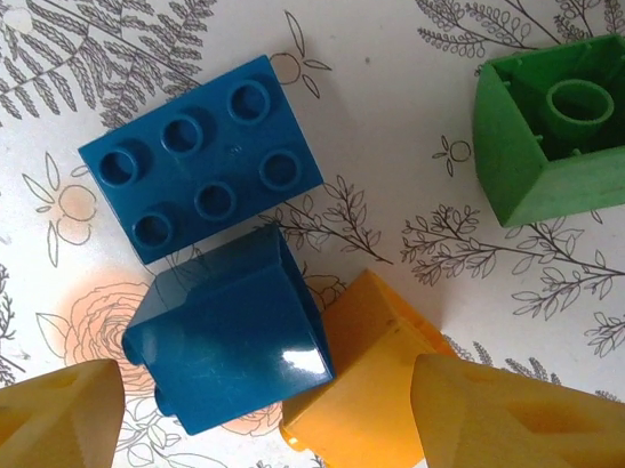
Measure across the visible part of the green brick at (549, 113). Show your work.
Real span ≈ 4.0 cm
Edges: (549, 49), (549, 217)
Apparent span = 217 − 49 = 168 px
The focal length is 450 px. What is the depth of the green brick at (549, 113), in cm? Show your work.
Distance = focal length × real span / apparent span = 450 × 4.0 / 168 = 10.7 cm
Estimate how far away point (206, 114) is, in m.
0.097
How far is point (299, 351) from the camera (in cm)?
9.9
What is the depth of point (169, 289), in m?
0.111
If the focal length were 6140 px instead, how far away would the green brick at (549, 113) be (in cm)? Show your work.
Distance = focal length × real span / apparent span = 6140 × 4.0 / 168 = 146.2 cm
